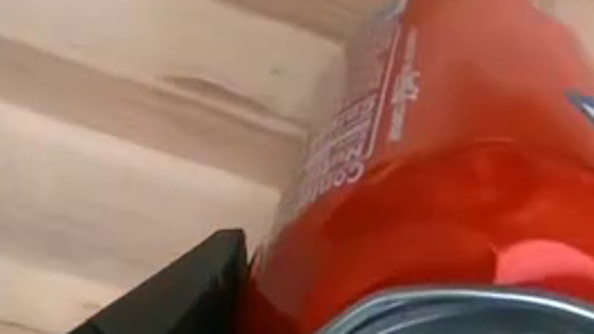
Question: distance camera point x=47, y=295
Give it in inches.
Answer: 8.6

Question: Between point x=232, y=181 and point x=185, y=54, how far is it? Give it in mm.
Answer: 36

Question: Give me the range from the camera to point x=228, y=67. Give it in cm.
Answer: 19.2

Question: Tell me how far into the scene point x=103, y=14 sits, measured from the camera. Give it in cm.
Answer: 18.9

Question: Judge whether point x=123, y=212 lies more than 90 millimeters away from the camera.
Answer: Yes.

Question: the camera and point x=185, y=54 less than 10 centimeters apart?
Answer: No.

